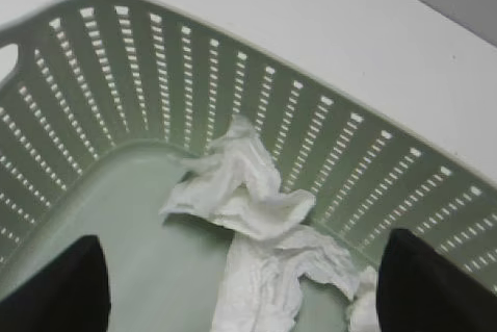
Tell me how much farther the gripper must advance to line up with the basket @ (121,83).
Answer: about 4.2 inches
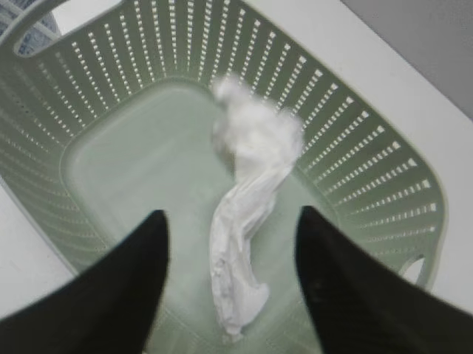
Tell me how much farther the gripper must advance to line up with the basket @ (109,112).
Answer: about 5.7 inches
